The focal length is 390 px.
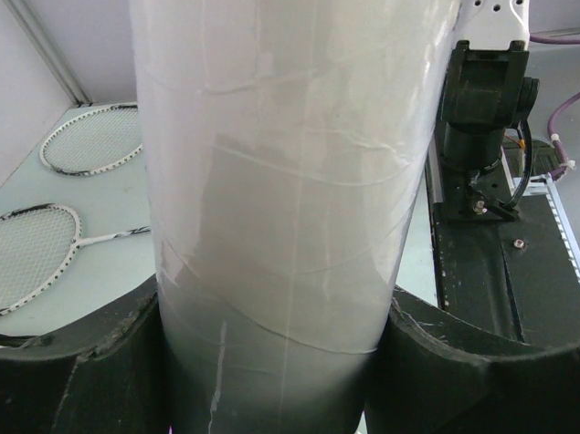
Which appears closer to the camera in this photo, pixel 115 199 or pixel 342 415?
pixel 342 415

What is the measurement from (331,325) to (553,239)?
0.415m

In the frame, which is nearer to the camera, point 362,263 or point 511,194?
point 362,263

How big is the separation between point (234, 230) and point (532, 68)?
2.289ft

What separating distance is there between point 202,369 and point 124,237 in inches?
19.30

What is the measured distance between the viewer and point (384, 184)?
0.068 metres

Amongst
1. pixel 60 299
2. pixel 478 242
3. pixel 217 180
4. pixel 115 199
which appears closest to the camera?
pixel 217 180

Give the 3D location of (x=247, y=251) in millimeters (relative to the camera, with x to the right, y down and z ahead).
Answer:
(-7, 6, 67)

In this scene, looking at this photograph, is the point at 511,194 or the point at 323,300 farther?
the point at 511,194

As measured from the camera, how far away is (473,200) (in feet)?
1.463

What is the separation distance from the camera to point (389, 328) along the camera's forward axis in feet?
0.291

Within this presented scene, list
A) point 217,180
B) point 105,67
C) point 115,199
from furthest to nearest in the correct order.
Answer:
point 105,67
point 115,199
point 217,180

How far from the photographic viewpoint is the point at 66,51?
80.2 centimetres

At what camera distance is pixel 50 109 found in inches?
32.06

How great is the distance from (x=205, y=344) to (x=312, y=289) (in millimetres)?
25

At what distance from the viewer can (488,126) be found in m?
0.399

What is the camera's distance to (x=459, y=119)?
40.2 centimetres

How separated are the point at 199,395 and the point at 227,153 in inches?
2.20

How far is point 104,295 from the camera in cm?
46.6

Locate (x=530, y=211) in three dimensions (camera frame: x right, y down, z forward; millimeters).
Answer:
(259, -5, 428)

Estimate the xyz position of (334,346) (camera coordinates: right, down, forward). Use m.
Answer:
(0.009, 0.026, 0.079)

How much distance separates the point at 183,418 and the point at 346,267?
2.36 inches

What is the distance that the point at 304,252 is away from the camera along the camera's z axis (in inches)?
2.66
